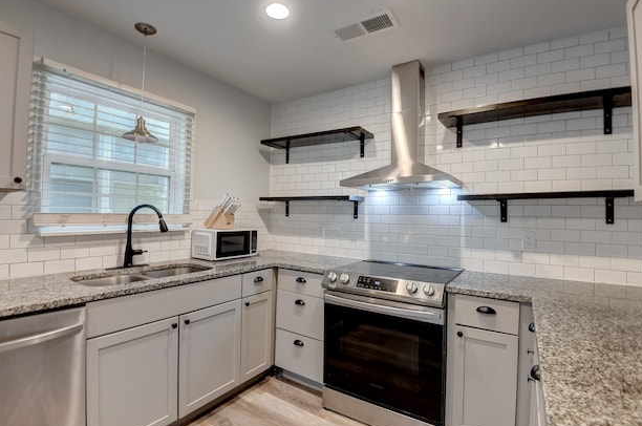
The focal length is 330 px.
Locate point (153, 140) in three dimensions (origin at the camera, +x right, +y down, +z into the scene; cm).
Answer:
(-110, -48, 214)

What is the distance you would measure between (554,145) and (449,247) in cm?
100

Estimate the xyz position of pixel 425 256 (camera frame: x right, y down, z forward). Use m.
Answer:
(0.86, 0.36, 2.71)

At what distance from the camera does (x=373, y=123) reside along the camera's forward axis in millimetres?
3010

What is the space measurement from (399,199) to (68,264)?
244 centimetres

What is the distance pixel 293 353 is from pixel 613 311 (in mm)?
1997

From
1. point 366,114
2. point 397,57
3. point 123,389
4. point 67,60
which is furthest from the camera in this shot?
point 366,114

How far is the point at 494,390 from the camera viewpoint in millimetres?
1843

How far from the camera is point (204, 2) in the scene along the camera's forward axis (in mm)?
1913

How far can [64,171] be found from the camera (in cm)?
206

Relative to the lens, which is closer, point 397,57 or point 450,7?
point 450,7

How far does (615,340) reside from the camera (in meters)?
1.10

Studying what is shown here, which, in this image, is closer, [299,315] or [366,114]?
[299,315]

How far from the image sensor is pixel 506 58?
243 centimetres

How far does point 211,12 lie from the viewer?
78.8 inches

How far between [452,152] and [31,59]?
269cm

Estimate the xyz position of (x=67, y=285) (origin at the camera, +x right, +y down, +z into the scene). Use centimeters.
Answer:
(-133, 38, 171)

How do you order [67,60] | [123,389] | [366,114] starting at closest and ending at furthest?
[123,389], [67,60], [366,114]

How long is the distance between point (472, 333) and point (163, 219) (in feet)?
7.06

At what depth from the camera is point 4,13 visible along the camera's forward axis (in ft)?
5.91

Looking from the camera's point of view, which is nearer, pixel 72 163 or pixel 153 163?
pixel 72 163

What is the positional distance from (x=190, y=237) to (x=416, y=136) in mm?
2046

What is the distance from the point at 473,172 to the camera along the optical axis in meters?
2.53
